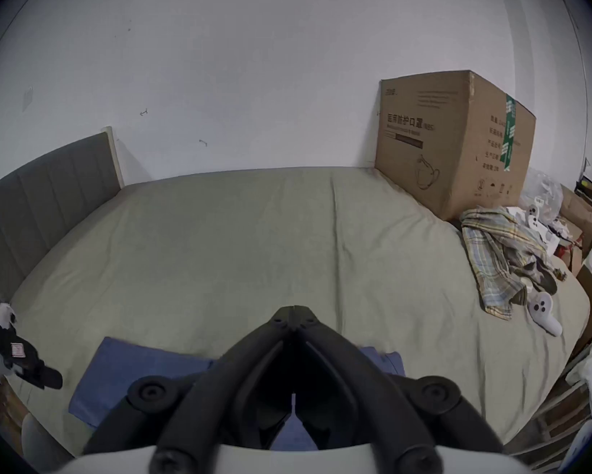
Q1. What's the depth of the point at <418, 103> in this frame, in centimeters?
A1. roughly 58.5 cm

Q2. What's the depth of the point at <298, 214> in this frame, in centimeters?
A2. roughly 58.8 cm

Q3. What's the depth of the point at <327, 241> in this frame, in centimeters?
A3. roughly 47.9 cm

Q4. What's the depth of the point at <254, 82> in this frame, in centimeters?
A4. roughly 77.0 cm

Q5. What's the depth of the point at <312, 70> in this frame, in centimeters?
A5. roughly 76.0 cm

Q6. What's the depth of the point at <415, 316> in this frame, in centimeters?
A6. roughly 30.0 cm

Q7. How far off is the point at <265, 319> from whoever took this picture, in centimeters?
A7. roughly 30.7 cm

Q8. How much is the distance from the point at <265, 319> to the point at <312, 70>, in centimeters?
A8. roughly 102.8 cm

